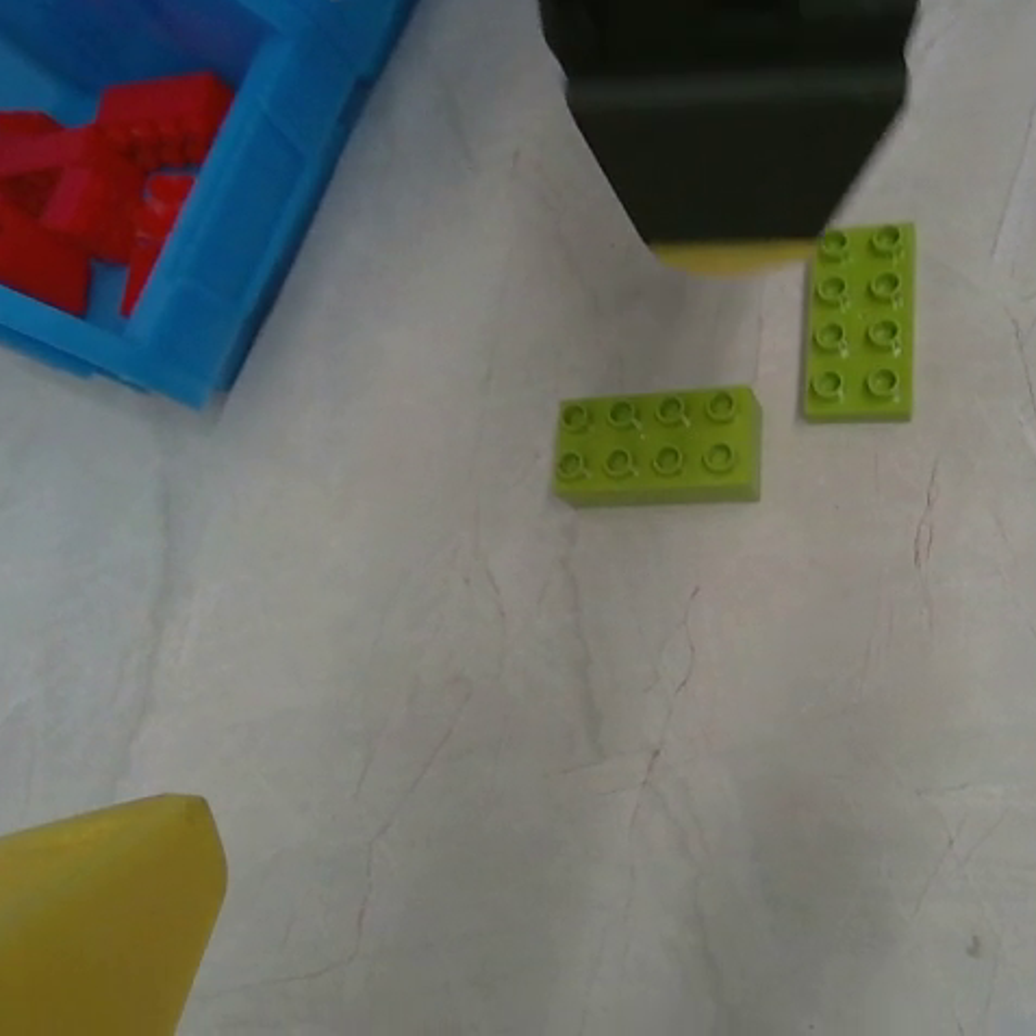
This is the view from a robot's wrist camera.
**If the items were numbered upward starting from the bottom of the picture, which of the green brick at (663, 448) or the red lego at (161, 122) gets the smaller number?**
the green brick

**If a person looks straight into the lens, is the red lego at (161, 122) on their left side relative to the green brick at (663, 448)?**
no

**Sliding a ruler held flat across the picture from its top edge downward, which of the red lego at (161, 122) or the green brick at (663, 448) does the ruler reach first?**
the red lego

**To lose sight of the red lego at (161, 122) as quickly as possible by panning, which way should the camera go, right or left?**
right

